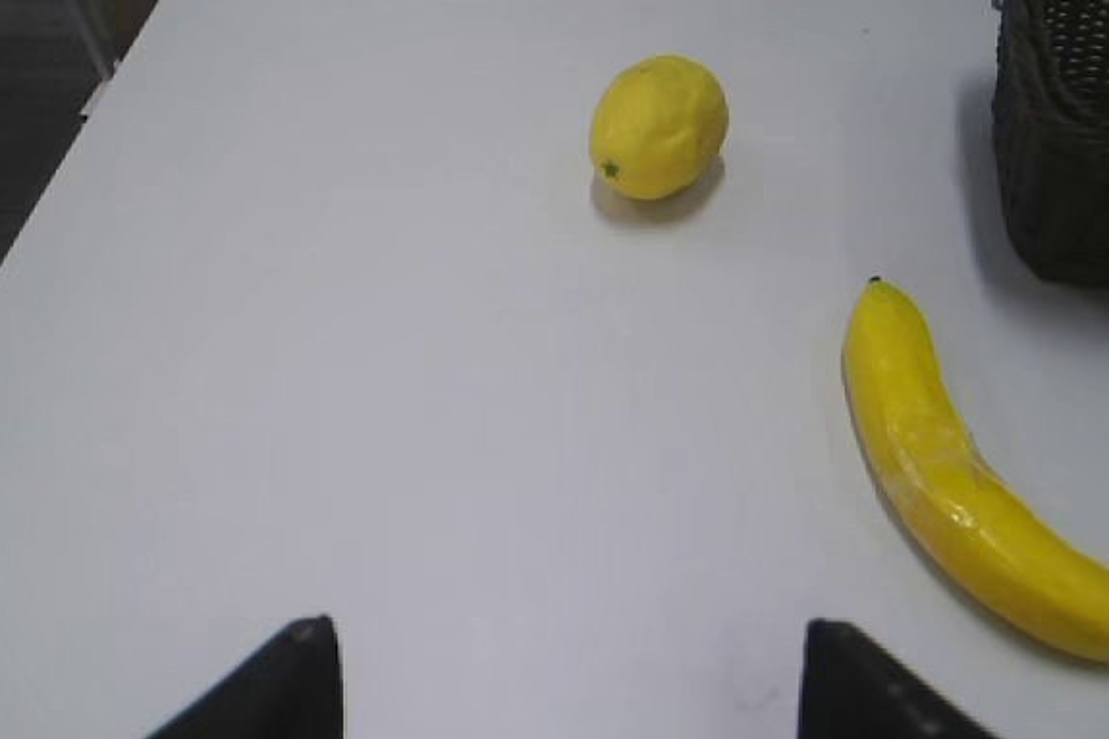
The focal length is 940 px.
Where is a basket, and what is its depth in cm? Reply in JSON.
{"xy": [1088, 136], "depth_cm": 39.8}
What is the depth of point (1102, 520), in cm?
41.1
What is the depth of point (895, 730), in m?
0.090
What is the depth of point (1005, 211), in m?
0.503
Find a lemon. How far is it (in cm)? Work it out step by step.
Pixel: (658, 126)
Opposite edges: (603, 183), (712, 74)
Size in the image = √((712 − 603)² + (183 − 74)²) = 154 px
Physical size ≈ 7.3 cm
Distance = focal length × physical size ÷ size in the image = 940 × 7.3 ÷ 154 = 44.6 cm
